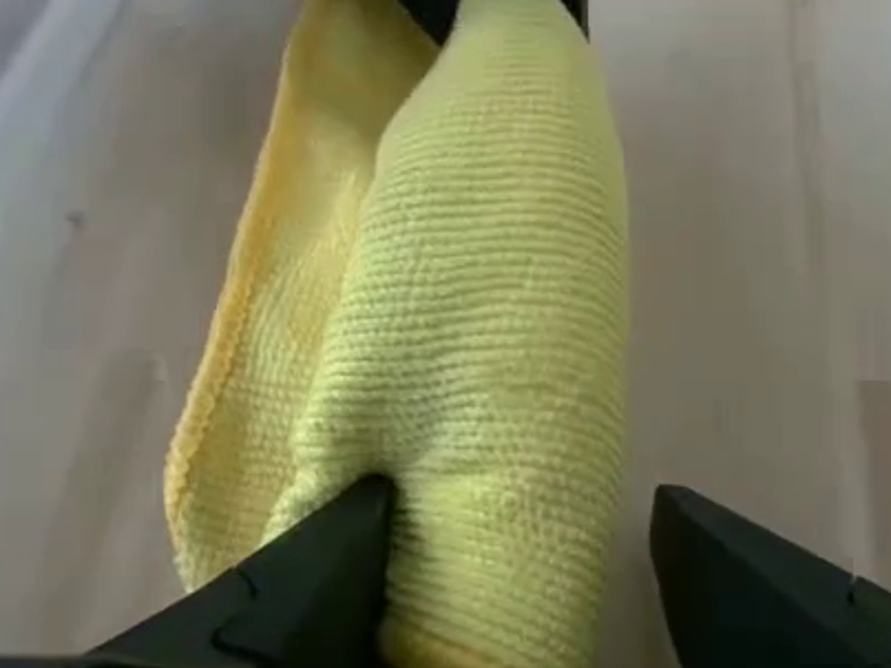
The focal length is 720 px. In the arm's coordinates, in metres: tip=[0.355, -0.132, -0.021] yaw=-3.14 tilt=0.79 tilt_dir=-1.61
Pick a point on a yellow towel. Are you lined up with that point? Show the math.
Yellow towel: pixel (412, 359)
Spot straight below the gripper: (536, 520)
Error right in the image: about -0.019 m
Error up in the image: about 0.021 m
Image right, in the arm's axes = (cos(yaw), sin(yaw)) = (cos(-3.14), sin(-3.14)) = (-1.000, -0.002)
Image up, in the arm's axes = (-sin(yaw), cos(yaw)) = (0.002, -1.000)
Move = error right * image right + error up * image up = -0.019 * (-1.000, -0.002) + 0.021 * (0.002, -1.000) = (0.019, -0.021) m
New position = tip + move = (0.355, -0.132) + (0.019, -0.021) = (0.374, -0.153) m
Length of the move = sqrt(0.019^2 + (-0.021)^2) = 0.028 m
Lined up (within 0.02 m)? 0.028 >= 0.02, so no
